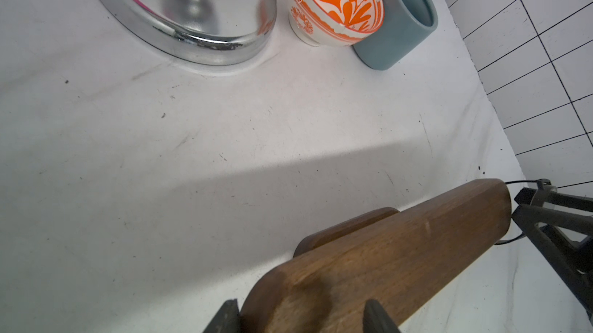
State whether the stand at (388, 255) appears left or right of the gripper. right
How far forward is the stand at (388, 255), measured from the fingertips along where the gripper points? approx. 0.031 m
